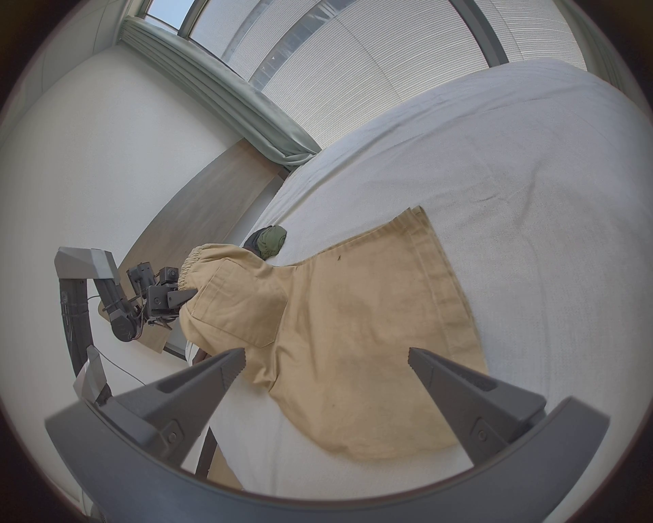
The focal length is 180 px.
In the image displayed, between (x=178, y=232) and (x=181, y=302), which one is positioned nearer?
(x=181, y=302)

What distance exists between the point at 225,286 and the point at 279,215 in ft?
1.683

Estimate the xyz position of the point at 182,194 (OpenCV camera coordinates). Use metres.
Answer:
(-0.818, -0.382, 0.789)

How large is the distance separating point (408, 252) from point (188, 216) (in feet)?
3.548

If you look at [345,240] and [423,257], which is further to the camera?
[345,240]

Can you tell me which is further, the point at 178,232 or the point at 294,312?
the point at 178,232

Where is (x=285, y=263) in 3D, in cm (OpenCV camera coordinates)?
(-10.0, 0.2, 42.6)

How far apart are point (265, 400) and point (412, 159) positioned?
1.661 feet

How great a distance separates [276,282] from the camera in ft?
1.080

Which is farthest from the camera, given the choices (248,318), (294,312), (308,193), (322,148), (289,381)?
(322,148)

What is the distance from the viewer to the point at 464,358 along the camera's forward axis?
0.106 m

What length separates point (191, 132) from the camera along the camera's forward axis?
2.793 ft

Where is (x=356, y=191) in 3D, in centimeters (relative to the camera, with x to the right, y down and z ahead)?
(7.0, -16.3, 38.7)

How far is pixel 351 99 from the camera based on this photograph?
857 millimetres

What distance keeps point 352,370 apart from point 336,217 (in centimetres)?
30.0

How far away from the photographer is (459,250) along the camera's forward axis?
158 millimetres

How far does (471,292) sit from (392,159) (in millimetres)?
357

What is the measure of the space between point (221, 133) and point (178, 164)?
428mm

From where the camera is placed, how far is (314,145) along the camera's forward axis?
115.5 centimetres

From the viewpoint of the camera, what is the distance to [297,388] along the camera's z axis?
19.5cm

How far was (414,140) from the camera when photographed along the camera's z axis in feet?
1.150

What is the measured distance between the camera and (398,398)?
12.2 cm

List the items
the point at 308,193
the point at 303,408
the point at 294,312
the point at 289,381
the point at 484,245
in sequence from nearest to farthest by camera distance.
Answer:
the point at 484,245 → the point at 303,408 → the point at 289,381 → the point at 294,312 → the point at 308,193
